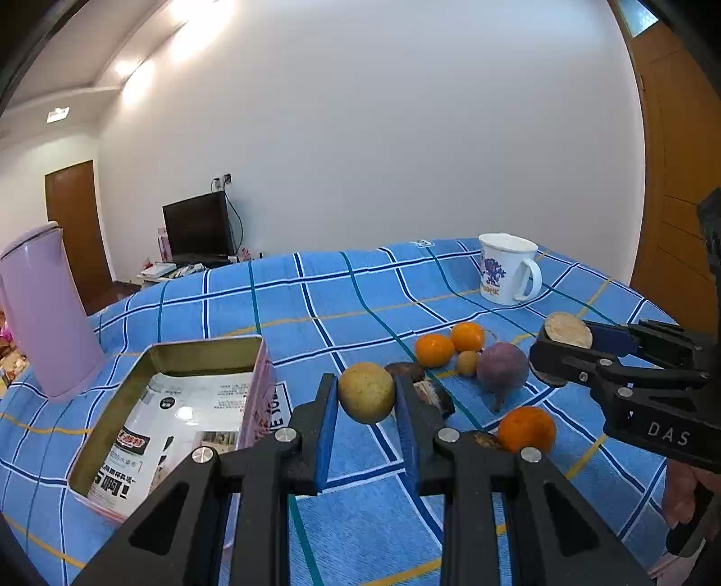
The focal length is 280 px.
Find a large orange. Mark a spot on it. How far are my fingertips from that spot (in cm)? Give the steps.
Where the fingertips would meet: pixel (363, 382), depth ≈ 13.1 cm
Large orange: pixel (434, 350), depth ≈ 26.6 cm
Forward = object depth − fingertip depth = 26.6 − 13.1 = 13.5 cm
Right of the fingertips ≈ 7.0 cm
Down from the fingertips ≈ 0.5 cm
Total distance = √(forward² + right² + down²) = √(13.5² + 7.0² + 0.5²) = 15.2 cm
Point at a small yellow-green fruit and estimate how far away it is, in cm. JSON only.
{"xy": [366, 389], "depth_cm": 10.7}
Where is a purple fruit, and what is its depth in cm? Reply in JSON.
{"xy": [501, 369], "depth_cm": 21.1}
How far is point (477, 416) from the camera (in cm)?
21.1
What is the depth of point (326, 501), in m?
0.15
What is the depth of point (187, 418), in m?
0.21
